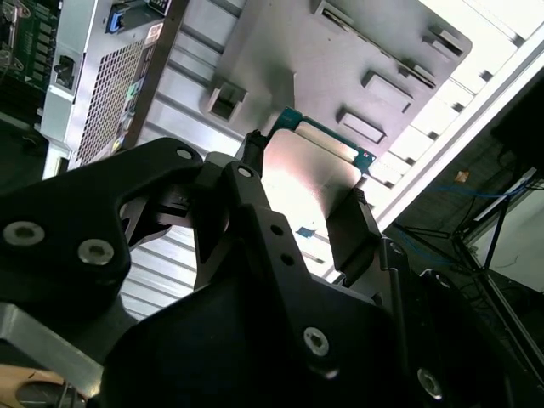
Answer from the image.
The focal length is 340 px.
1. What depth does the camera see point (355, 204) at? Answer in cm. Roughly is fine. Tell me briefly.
16 cm.
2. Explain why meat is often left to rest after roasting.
Resting lets the juices settle back through the meat, so less runs out when it is carved.
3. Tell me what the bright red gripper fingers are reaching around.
The gripper fingers are black, not red; they're around a shiny metal-topped chip.
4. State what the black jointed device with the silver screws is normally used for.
Gripping and holding objects
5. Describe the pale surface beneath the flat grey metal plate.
A ridged, light-coloured surface
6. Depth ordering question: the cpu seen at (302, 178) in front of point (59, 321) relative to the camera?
no
